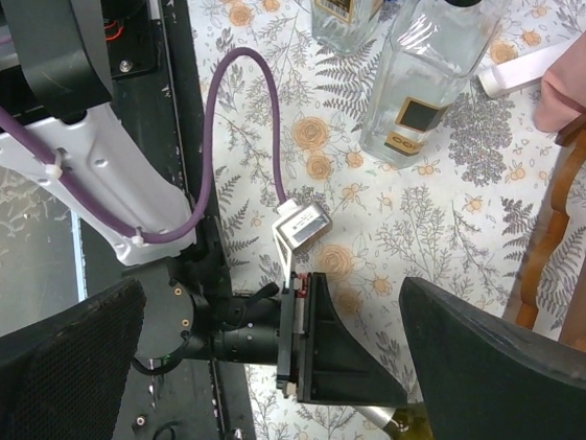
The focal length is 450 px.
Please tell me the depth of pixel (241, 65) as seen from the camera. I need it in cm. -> around 53.2 centimeters
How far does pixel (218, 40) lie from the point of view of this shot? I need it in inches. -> around 21.3 inches
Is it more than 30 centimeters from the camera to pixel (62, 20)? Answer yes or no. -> no
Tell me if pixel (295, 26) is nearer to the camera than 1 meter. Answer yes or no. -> yes
